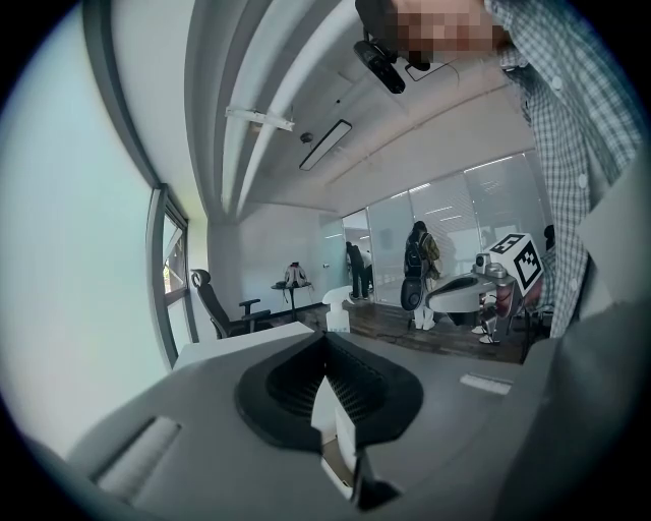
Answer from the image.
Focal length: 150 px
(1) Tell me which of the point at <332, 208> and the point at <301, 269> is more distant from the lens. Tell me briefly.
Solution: Looks like the point at <332, 208>.
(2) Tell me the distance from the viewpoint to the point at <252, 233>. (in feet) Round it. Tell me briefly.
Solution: About 10 ft.
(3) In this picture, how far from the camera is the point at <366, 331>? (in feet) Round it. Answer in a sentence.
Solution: I'd say 7 ft.
